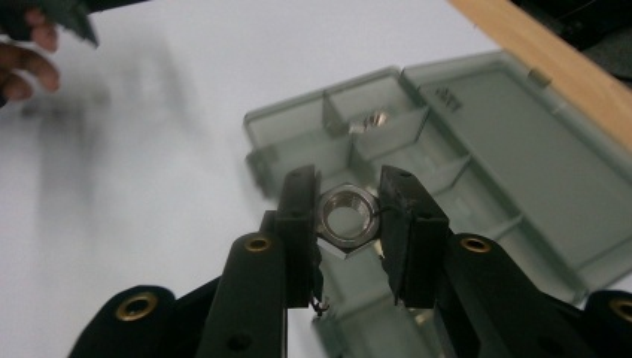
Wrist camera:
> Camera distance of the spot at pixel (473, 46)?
33.6 cm
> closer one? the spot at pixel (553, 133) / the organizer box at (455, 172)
The organizer box at (455, 172)
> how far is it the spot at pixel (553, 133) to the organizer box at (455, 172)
12.2 cm
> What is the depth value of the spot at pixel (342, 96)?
25.8 cm
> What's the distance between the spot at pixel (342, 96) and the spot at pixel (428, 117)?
6.8 cm
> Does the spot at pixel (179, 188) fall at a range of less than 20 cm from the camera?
No
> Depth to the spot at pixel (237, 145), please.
27.2 cm
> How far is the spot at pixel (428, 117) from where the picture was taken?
24.5 cm
